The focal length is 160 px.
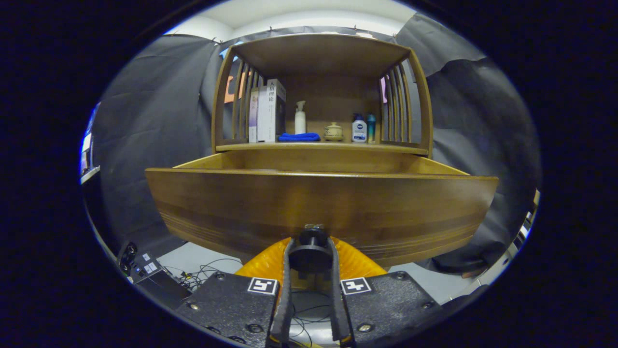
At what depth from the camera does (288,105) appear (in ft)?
2.059

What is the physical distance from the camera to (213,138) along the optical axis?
324 millimetres

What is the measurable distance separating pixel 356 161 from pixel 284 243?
279mm

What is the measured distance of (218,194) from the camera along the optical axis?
14.3 centimetres

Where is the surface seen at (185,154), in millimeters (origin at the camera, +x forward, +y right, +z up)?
(892, -999, 193)

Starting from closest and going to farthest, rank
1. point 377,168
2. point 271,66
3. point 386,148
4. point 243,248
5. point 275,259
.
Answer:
point 275,259
point 243,248
point 386,148
point 377,168
point 271,66

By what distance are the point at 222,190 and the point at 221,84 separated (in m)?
0.380

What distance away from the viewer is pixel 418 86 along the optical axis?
270 mm

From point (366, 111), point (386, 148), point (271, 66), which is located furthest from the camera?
point (366, 111)

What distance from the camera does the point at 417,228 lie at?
0.149 meters

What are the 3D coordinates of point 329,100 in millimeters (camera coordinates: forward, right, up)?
(612, 71, 382)

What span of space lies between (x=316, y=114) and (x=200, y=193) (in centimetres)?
60.9

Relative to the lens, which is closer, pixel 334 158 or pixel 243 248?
pixel 243 248

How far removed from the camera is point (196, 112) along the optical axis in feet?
2.996

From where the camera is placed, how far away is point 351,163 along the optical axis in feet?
1.166

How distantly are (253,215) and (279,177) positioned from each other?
0.189ft

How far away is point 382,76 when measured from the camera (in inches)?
19.25

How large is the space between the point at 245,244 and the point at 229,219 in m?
0.043

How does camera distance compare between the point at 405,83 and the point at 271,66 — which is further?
the point at 271,66

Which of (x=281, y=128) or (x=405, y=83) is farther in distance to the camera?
(x=281, y=128)

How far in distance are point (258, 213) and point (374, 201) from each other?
0.379 ft

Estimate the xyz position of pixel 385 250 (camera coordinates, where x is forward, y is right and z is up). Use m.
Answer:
(0.158, 0.089, -0.106)

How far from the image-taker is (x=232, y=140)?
41.6 centimetres
